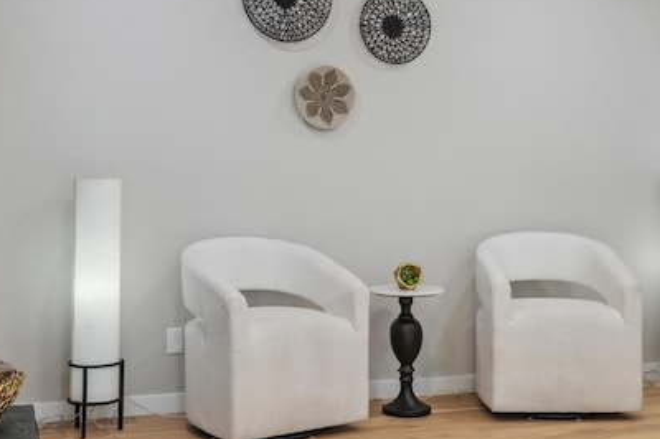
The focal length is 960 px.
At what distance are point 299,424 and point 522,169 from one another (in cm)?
195

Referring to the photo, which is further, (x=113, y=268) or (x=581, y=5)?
(x=581, y=5)

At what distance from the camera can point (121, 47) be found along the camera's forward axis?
4.46 m

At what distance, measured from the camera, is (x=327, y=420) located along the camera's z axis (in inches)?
161

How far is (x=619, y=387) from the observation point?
439 centimetres

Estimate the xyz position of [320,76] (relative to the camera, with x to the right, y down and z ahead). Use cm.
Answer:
(-4, -70, 473)

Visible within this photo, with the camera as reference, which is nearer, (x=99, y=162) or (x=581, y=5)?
(x=99, y=162)

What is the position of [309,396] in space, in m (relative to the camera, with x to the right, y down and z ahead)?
(-0.09, 0.74, 4.03)

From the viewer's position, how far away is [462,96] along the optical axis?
5016 millimetres

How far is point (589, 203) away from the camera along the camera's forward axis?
525 centimetres

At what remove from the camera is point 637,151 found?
17.6 feet

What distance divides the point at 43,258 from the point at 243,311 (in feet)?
3.52

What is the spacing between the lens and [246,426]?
3.88 m

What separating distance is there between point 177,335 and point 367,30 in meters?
1.77

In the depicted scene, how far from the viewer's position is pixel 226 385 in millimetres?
3891

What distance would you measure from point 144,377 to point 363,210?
1342 millimetres

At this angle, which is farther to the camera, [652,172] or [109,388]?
[652,172]

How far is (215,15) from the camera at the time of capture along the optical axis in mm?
4580

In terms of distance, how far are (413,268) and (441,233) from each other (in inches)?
19.7

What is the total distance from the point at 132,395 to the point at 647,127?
10.2 feet

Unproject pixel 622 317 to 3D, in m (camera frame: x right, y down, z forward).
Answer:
(1.34, 0.45, 4.44)
